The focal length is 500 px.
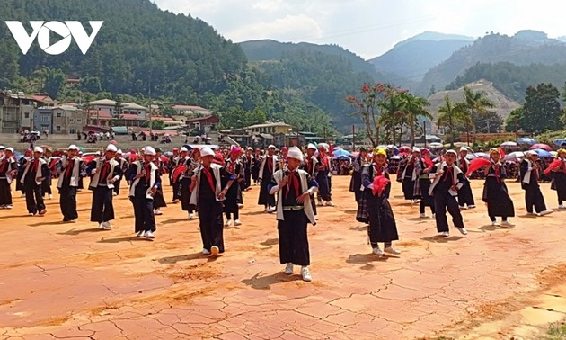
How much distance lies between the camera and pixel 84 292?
584cm

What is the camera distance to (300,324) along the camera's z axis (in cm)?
479

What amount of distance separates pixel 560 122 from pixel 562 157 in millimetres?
57625

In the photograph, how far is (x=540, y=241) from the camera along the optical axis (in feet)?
29.7

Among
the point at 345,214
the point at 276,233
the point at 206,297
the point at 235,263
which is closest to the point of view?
the point at 206,297

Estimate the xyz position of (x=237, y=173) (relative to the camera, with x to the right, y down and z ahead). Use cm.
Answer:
(-125, 9, 1395)

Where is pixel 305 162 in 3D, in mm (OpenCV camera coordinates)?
(552, -184, 12148)

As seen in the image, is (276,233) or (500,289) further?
(276,233)

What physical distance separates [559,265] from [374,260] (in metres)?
2.62

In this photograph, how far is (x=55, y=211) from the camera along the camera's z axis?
13.8m

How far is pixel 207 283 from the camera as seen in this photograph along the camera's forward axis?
20.2 feet

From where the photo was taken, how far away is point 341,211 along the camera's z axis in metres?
13.4

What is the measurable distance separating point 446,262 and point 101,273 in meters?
4.92

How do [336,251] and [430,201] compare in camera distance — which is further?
[430,201]

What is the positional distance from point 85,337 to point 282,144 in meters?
64.0

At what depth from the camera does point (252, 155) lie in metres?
21.7

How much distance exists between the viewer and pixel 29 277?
6605 mm

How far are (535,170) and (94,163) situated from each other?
10.3 m

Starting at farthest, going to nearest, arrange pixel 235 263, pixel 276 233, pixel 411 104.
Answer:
pixel 411 104 > pixel 276 233 > pixel 235 263

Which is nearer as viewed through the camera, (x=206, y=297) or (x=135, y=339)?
(x=135, y=339)

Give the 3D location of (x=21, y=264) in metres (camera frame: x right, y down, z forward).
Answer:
(-3.82, 1.38, 7.35)

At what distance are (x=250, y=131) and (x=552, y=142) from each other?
49.7 m

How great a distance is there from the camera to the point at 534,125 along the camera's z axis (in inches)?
2586
